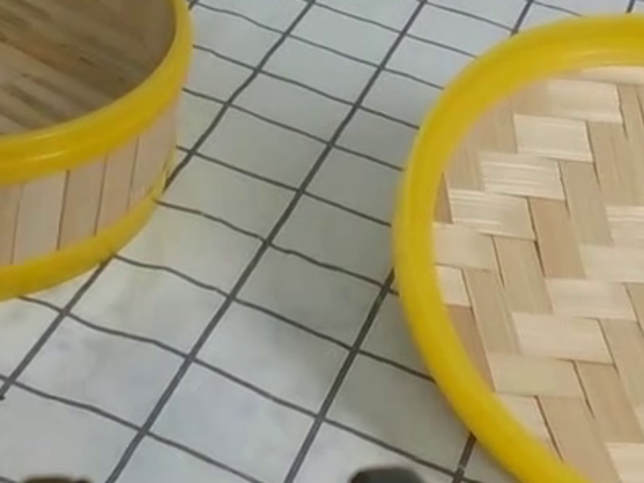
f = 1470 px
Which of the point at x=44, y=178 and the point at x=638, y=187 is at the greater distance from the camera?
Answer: the point at x=638, y=187
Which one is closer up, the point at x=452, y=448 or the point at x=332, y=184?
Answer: the point at x=452, y=448
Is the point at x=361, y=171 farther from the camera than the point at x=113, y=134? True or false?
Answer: true
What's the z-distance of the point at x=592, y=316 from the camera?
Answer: 20.8 in
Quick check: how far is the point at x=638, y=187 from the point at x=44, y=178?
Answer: 8.7 in
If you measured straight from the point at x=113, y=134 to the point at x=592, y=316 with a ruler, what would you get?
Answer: 7.0 in
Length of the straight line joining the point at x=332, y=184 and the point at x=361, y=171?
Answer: 0.7 in
